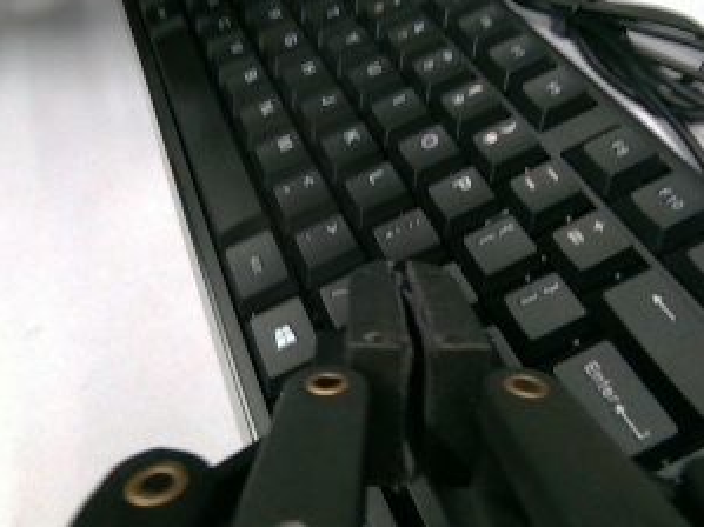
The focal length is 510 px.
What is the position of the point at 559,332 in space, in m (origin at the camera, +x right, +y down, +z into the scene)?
(0.046, 0.015, 0.113)

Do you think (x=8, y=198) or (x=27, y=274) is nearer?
(x=27, y=274)

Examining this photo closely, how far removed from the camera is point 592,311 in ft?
0.384

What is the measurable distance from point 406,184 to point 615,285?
0.062m

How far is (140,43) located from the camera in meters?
0.212

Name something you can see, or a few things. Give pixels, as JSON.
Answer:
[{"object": "coiled cable", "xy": [658, 52]}]

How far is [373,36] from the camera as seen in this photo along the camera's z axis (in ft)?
0.602

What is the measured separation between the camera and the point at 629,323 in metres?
0.110

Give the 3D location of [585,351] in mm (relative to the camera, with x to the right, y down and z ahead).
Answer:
(50, 19, 110)

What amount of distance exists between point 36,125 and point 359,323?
0.209 m

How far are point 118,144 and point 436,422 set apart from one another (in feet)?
0.592

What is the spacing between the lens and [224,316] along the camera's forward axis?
13.6 cm

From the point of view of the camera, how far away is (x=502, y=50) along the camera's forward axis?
6.29 inches

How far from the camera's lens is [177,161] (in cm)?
17.1

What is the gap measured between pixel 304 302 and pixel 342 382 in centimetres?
7.0

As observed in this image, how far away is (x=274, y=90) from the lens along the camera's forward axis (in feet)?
0.584

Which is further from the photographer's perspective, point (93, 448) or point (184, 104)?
point (184, 104)

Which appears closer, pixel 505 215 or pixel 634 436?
pixel 634 436
